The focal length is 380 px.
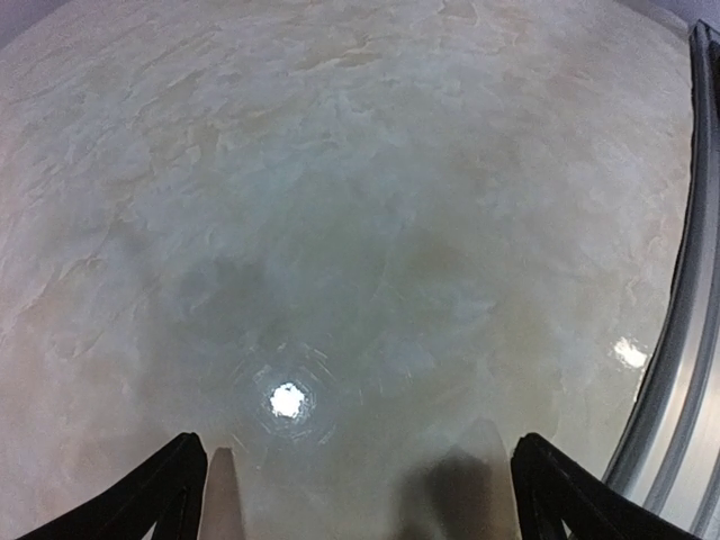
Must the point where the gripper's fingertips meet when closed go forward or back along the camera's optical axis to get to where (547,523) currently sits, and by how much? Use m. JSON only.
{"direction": "back", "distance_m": 0.018}

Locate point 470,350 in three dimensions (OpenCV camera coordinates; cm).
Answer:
(3.7, 2.8, 11.9)

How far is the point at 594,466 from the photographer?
0.319 feet

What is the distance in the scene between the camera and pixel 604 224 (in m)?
0.143

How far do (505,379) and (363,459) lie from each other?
5.2 cm

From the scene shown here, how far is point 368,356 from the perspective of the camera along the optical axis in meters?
0.119

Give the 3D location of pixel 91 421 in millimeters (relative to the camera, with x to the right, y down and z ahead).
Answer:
(-95, 56, 107)

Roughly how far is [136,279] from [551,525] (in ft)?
0.530

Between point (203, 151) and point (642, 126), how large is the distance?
24.9 cm

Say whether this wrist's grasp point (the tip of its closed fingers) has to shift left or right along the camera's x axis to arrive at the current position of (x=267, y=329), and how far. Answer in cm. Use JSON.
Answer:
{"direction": "left", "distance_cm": 3.0}

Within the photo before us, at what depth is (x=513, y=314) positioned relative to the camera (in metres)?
0.125

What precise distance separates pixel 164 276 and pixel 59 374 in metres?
0.061

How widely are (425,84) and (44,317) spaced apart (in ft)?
0.713

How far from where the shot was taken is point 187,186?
6.15 inches

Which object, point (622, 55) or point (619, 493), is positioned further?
point (622, 55)

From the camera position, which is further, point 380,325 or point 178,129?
point 178,129

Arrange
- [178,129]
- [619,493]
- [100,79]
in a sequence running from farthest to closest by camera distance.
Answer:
[100,79], [178,129], [619,493]

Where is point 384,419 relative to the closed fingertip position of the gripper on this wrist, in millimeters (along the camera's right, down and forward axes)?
(8, -6, 17)

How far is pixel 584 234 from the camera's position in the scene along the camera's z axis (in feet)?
0.460

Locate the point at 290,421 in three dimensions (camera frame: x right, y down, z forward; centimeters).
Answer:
(-2.0, 4.8, 11.0)

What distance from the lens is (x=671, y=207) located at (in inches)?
5.83

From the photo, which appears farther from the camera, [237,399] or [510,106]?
[510,106]

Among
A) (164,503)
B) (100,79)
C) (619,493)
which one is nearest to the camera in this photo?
(164,503)

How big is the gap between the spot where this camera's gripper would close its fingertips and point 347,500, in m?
0.018

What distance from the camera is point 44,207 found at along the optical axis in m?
0.155

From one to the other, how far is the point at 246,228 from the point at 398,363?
7.6cm

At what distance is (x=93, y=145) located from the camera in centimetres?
17.5
